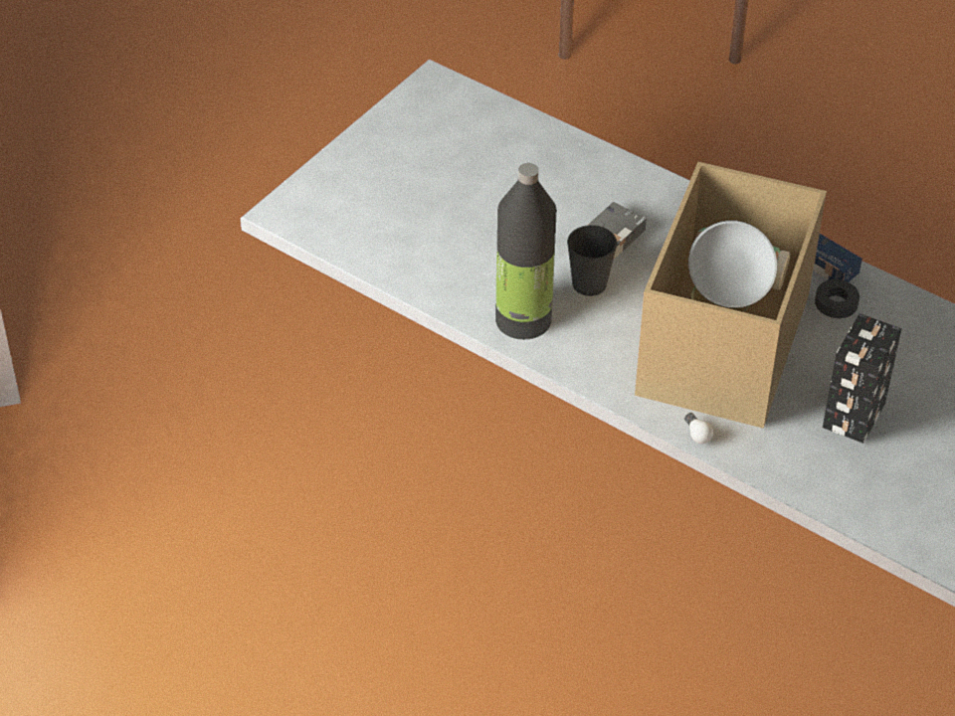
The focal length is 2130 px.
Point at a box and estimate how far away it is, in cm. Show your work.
Pixel: (861, 378)
Opposite edges: (848, 436), (874, 318)
Size in the image = sqrt((874 - 848)^2 + (436 - 318)^2) = 121 px
Real size ≈ 18.5 cm
Depth = focal length * real size / size in the image = 2130 * 18.5 / 121 = 325.7 cm
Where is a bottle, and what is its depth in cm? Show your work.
Pixel: (525, 258)
Opposite edges: (496, 250), (554, 252)
Size in the image = sqrt((554 - 496)^2 + (252 - 250)^2) = 58 px
Real size ≈ 8.6 cm
Depth = focal length * real size / size in the image = 2130 * 8.6 / 58 = 315.8 cm
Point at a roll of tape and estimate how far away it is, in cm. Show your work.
Pixel: (837, 306)
Opposite edges: (815, 298), (859, 298)
Size in the image = 859 - 815 = 44 px
Real size ≈ 6.9 cm
Depth = focal length * real size / size in the image = 2130 * 6.9 / 44 = 334.0 cm
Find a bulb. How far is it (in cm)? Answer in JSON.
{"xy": [698, 429], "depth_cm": 312.4}
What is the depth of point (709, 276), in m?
3.173
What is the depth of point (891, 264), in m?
4.306
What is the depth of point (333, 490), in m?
3.881
